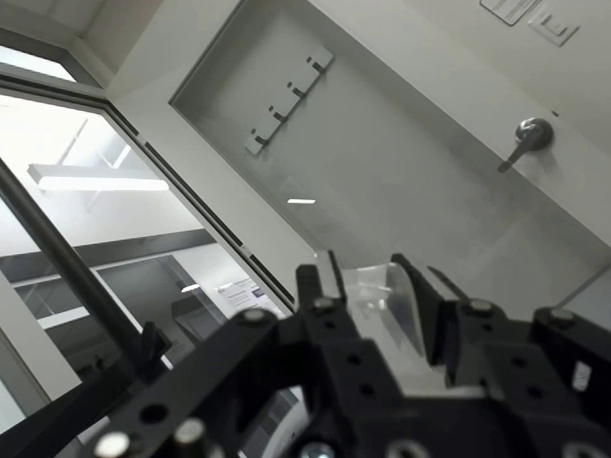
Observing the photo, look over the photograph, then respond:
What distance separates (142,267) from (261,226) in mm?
2030

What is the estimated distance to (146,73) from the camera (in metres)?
1.934

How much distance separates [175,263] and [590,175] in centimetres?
304.3

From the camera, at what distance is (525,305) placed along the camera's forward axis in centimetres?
164.8

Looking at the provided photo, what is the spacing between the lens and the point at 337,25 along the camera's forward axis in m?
1.709

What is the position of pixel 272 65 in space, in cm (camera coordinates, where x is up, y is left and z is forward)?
(63.0, 12.7, 179.2)

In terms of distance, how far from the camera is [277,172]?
6.148 feet

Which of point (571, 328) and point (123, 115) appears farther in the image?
point (123, 115)

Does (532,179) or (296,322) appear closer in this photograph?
(296,322)

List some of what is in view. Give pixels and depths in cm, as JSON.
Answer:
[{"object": "jug", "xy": [381, 299], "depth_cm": 17.4}]

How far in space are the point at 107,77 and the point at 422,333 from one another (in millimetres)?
2173

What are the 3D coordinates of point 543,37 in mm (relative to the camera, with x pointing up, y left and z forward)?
(630, -779, 1584)

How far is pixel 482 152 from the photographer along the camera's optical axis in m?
1.618

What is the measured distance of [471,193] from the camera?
1.656 meters

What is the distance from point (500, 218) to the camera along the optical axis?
163.9 centimetres

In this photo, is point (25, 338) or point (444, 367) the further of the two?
point (25, 338)

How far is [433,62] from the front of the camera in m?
1.609

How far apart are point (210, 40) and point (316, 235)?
0.870 metres
